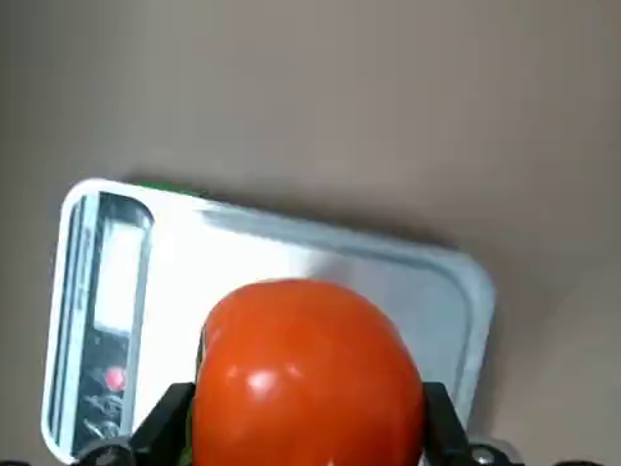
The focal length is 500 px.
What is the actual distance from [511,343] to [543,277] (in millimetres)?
34

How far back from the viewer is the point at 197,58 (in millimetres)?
240

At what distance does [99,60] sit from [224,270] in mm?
128

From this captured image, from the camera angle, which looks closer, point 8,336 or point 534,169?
point 534,169

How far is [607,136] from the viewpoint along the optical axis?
20.5 cm

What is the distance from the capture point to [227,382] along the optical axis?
0.388 ft

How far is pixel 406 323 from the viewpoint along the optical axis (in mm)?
201

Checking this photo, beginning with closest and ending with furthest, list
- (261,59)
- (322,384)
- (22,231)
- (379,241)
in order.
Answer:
1. (322,384)
2. (379,241)
3. (261,59)
4. (22,231)

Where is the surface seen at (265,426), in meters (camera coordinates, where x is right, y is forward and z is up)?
(-0.010, 0.113, -0.044)

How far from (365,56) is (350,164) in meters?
0.05

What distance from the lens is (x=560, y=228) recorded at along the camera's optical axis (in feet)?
0.70

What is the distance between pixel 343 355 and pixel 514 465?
4.3 centimetres

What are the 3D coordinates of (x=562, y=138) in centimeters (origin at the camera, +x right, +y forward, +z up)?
(11.0, 20.9, 4.1)

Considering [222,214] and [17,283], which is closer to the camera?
[222,214]

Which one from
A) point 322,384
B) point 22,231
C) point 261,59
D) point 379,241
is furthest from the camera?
point 22,231

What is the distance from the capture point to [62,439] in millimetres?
255

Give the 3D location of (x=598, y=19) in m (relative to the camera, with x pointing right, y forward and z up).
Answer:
(0.122, 0.200, 0.090)

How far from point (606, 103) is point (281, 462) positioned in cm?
19.4

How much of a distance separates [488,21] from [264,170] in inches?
4.78

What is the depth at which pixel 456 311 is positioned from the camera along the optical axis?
198 millimetres

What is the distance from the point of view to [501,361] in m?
0.23

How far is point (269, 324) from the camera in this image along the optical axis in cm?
12.4

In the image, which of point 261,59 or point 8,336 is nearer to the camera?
point 261,59
